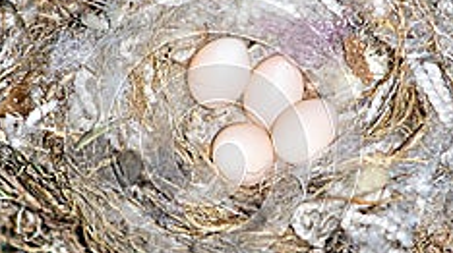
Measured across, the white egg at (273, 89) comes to 0.4 in.
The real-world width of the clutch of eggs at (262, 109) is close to 1.4 in.
